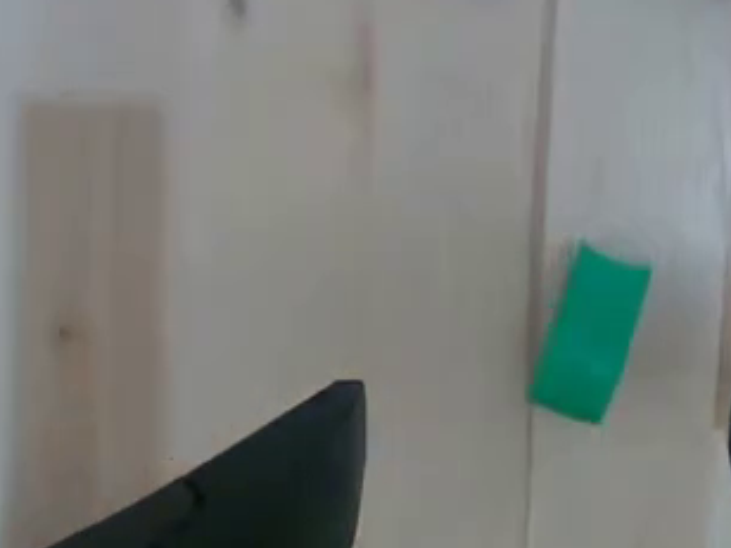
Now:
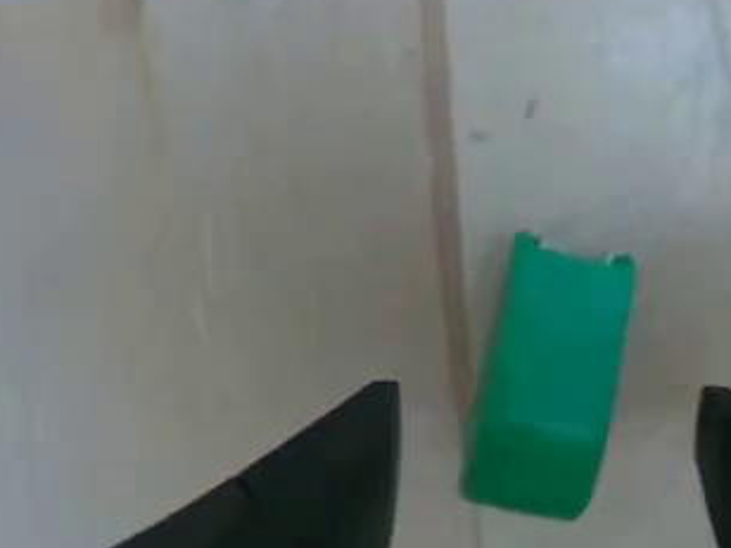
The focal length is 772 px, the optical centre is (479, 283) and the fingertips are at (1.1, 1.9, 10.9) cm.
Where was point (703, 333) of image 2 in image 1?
[693, 320]
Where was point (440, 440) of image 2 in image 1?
[513, 368]
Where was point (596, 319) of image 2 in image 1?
[624, 300]
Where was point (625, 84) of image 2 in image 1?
[658, 164]
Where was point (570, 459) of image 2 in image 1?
[596, 385]
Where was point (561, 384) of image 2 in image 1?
[596, 337]
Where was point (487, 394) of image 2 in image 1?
[552, 339]
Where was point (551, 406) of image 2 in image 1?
[589, 350]
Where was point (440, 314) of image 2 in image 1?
[524, 289]
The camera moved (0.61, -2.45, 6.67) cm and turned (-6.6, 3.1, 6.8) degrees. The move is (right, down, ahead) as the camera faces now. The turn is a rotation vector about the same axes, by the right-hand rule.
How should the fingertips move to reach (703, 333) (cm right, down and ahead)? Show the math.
Match in image 1: (693, 320)
Lens distortion: small
With the camera's turn undone = (693, 320) rotated by (6.6, -3.1, -6.8) degrees = (647, 208)
Shift in y = 208 - 333 = -125 px
Pixels from centre = 208 - 283 = -75 px
Depth = (focal length * move down - pixels from centre * move ahead) / shift = (772 * (-2.45) - (-75) * 6.67) / (-125) = (-1891.4 - (-500.25)) / (-125) = -1391.15 / (-125) = 11.1 cm
Right of the camera = (x - centre x) * depth / focal length = (703 - 479) * 11.1 / 772 = 3.2 cm
Down from the camera = (y - centre y) * depth / focal length = (333 - 283) * 11.1 / 772 = 0.7 cm
From the fingertips = (right, down, depth) - fingertips = (3.2, 0.7, 11.1) - (1.1, 1.9, 10.9) = (2.1, -1.2, 0.2) cm
Would closing now pinch that exact spot? maybe
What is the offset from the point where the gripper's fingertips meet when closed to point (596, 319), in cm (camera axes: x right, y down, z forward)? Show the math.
Match in image 1: (624, 300)
Lens distortion: small
With the camera's turn undone = (624, 300) rotated by (6.6, -3.1, -6.8) degrees = (578, 196)
Shift in y = 196 - 319 = -123 px
Pixels from centre = 196 - 283 = -87 px
Depth = (focal length * move down - pixels from centre * move ahead) / shift = (772 * (-2.45) - (-87) * 6.67) / (-123) = (-1891.4 - (-580.29)) / (-123) = -1311.11 / (-123) = 10.7 cm
Right of the camera = (x - centre x) * depth / focal length = (596 - 479) * 10.7 / 772 = 1.6 cm
Down from the camera = (y - centre y) * depth / focal length = (319 - 283) * 10.7 / 772 = 0.5 cm
From the fingertips = (right, down, depth) - fingertips = (1.6, 0.5, 10.7) - (1.1, 1.9, 10.9) = (0.5, -1.4, -0.2) cm
Would closing now pinch that exact spot? maybe
